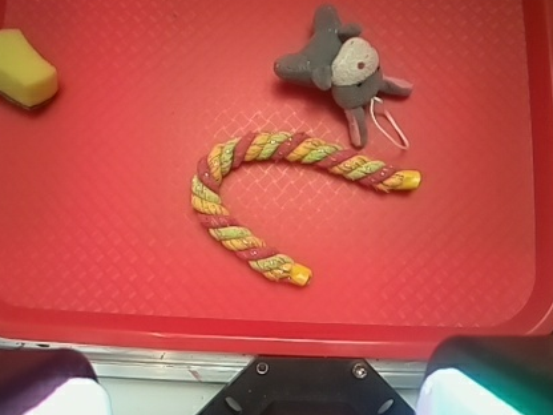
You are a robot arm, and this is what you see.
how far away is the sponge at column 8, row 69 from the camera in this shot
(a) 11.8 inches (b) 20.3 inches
a
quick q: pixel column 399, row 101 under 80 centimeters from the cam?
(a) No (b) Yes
b
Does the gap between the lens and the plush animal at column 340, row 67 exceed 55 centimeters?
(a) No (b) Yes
a
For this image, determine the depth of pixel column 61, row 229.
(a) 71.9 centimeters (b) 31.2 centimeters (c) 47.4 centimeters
b
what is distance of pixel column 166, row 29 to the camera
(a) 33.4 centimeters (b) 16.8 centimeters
a
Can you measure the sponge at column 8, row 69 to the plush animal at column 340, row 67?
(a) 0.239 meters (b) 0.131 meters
a
